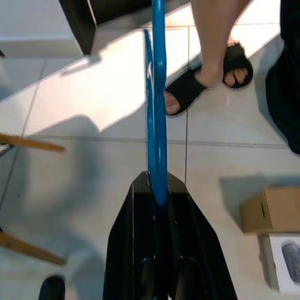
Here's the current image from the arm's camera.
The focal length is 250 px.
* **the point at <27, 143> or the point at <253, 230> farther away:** the point at <27, 143>
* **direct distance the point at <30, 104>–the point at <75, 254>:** 54.9 centimeters
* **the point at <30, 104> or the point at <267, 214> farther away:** the point at <30, 104>
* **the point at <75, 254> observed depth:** 68.8 centimeters
